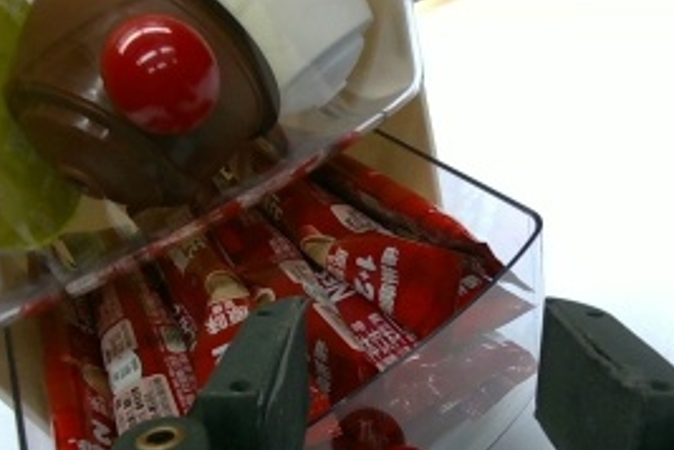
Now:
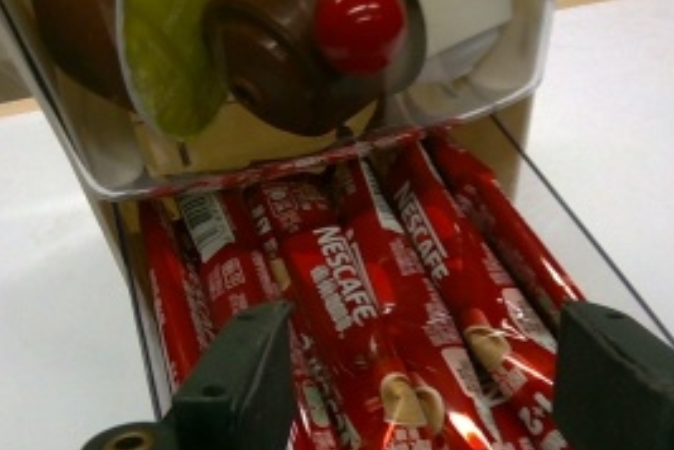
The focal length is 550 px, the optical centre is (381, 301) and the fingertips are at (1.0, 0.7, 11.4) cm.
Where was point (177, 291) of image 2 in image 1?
[73, 398]
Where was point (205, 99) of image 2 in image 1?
[50, 196]
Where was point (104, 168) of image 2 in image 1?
out of view
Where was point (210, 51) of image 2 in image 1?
[32, 143]
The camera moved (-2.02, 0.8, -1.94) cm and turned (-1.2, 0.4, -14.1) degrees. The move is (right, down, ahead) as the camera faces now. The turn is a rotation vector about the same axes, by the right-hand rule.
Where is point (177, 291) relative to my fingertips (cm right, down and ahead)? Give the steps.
Match in image 1: (73, 398)
Lens distortion: small
Without the rotation = (73, 398) rotated by (1.2, -0.4, 14.1) degrees = (56, 308)
Shift in x = 56 − 177 = -121 px
Pixels from centre = 56 − 381 = -325 px
Depth = (focal length × move right − pixels from centre × move ahead) / shift = (550 × (-2.02) − (-325) × (-1.94)) / (-121) = (-1111 − 630.5) / (-121) = -1741.5 / (-121) = 14.4 cm
Right of the camera = (x − centre x) × depth / focal length = (177 − 381) × 14.4 / 550 = -5.3 cm
Down from the camera = (y − centre y) × depth / focal length = (291 − 301) × 14.4 / 550 = -0.3 cm
From the fingertips = (right, down, depth) − fingertips = (-5.3, -0.3, 14.4) − (1.0, 0.7, 11.4) = (-6.3, -1.0, 3.0) cm
Is that point where the fingertips would close? no
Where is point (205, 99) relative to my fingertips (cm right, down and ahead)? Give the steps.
Match in image 1: (50, 196)
Lens distortion: small
Without the rotation = (50, 196) rotated by (1.2, -0.4, 14.1) degrees = (80, 105)
Shift in x = 80 − 205 = -125 px
Pixels from centre = 80 − 381 = -301 px
Depth = (focal length × move right − pixels from centre × move ahead) / shift = (550 × (-2.02) − (-301) × (-1.94)) / (-125) = (-1111 − 583.94) / (-125) = -1694.94 / (-125) = 13.6 cm
Right of the camera = (x − centre x) × depth / focal length = (205 − 381) × 13.6 / 550 = -4.4 cm
Down from the camera = (y − centre y) × depth / focal length = (99 − 301) × 13.6 / 550 = -5.0 cm
From the fingertips = (right, down, depth) − fingertips = (-4.4, -5.0, 13.6) − (1.0, 0.7, 11.4) = (-5.4, -5.7, 2.2) cm
Is that point where the fingertips would close? no
